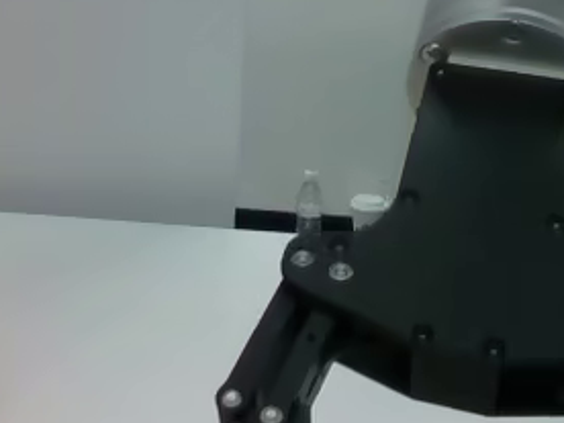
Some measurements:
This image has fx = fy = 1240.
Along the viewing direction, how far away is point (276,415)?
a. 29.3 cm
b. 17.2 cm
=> a. 29.3 cm
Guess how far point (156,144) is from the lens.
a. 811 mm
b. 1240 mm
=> a. 811 mm
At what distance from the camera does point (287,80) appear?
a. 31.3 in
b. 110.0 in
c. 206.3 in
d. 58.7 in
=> b. 110.0 in
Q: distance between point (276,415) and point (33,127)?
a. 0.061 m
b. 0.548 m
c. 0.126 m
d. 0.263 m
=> b. 0.548 m
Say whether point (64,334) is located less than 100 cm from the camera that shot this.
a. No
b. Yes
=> b. Yes
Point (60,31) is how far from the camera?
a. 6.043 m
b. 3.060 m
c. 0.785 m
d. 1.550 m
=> c. 0.785 m
